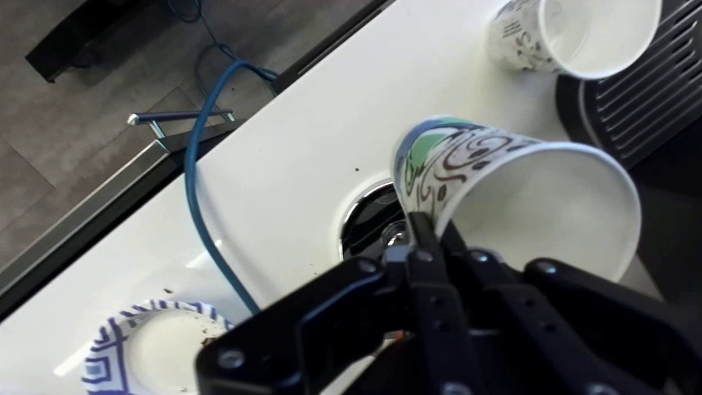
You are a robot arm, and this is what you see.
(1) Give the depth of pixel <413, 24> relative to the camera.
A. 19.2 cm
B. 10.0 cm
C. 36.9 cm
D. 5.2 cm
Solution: C
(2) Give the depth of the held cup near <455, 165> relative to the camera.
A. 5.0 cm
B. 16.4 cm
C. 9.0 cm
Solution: B
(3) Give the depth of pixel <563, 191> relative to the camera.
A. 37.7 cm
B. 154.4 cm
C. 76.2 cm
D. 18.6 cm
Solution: D
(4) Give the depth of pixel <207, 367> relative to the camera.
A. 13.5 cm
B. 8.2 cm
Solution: B
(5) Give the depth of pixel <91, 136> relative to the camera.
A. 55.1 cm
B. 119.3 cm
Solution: B
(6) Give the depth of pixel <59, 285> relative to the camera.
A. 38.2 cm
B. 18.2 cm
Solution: A
